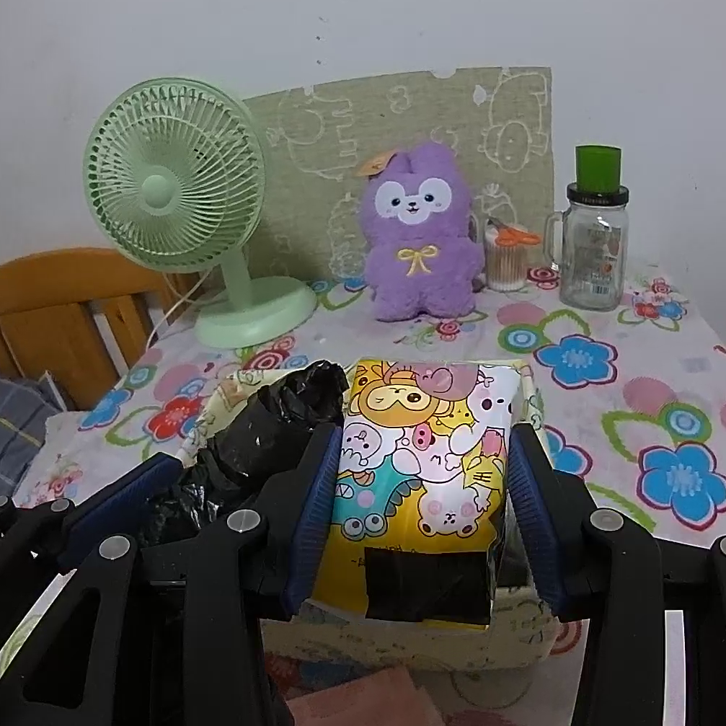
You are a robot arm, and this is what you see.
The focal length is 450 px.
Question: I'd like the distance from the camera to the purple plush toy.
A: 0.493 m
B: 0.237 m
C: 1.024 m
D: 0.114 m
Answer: A

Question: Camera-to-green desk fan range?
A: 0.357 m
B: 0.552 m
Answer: A

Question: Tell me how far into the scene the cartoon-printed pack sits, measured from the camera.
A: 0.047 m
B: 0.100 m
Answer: B

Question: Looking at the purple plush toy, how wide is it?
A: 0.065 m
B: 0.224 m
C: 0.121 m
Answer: C

